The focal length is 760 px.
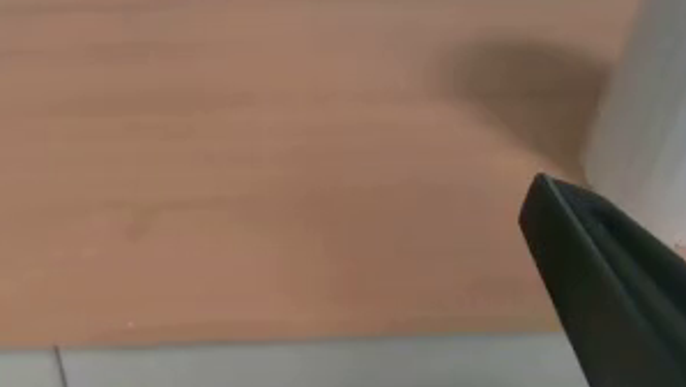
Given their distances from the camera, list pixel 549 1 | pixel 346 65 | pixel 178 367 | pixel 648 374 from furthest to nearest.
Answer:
1. pixel 549 1
2. pixel 346 65
3. pixel 178 367
4. pixel 648 374

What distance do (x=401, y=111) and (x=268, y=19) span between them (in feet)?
0.68

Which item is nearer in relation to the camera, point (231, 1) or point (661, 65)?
point (661, 65)

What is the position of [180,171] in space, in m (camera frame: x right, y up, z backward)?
(-0.117, 0.016, -0.529)

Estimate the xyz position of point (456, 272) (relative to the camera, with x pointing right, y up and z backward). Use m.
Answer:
(0.065, -0.048, -0.470)

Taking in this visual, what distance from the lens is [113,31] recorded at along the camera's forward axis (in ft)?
2.33

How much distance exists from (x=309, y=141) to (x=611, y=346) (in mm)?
471

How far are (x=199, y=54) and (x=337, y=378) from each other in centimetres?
34.9

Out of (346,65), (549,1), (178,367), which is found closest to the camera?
(178,367)

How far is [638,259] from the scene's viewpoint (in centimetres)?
11.5

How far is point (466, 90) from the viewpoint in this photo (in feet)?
2.15

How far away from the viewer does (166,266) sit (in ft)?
1.47

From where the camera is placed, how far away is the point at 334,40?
722 mm

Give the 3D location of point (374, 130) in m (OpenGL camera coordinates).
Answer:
(0.020, 0.048, -0.595)

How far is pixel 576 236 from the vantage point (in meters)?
0.12

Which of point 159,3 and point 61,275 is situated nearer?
point 61,275

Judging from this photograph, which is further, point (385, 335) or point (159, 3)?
point (159, 3)

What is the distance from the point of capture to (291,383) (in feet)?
1.50

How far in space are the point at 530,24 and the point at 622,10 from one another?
0.339 ft

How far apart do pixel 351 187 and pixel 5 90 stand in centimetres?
31.2

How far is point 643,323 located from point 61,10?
74.8 centimetres

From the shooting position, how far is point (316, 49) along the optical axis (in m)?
0.70

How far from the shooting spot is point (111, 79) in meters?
0.63
